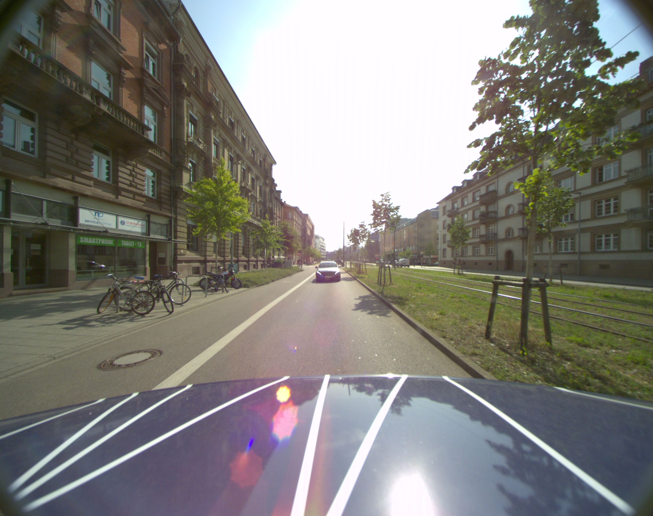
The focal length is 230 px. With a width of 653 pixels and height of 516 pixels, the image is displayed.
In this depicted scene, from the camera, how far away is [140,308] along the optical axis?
6.23 meters

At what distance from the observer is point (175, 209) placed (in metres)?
16.0

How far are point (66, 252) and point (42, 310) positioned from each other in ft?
12.4

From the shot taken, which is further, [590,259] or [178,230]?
[590,259]

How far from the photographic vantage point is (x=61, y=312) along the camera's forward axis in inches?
276

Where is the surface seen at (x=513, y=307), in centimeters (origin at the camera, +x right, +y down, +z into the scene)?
(286, 72, 354)

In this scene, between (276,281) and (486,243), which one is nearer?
(276,281)

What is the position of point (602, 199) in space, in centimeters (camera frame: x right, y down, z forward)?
(2517, -553, 2097)

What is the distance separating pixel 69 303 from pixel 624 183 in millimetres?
36873

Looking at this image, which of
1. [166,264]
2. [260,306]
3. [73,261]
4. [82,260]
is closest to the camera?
[260,306]

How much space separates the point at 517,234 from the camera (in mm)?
30784

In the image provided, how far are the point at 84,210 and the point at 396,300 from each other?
14.5 meters

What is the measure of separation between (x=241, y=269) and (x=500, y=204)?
3759 centimetres

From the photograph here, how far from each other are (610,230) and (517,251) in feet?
34.8

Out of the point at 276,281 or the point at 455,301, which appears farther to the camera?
the point at 276,281

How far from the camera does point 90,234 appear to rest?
932cm

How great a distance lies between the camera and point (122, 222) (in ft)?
39.5

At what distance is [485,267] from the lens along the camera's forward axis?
123 feet

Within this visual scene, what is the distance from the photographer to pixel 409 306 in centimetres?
911

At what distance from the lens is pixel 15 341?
15.3 ft

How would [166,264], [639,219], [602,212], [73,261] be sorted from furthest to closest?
[602,212]
[639,219]
[166,264]
[73,261]

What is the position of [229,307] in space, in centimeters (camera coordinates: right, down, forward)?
(-363, 172, 846)

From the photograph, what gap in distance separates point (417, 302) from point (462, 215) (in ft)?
137
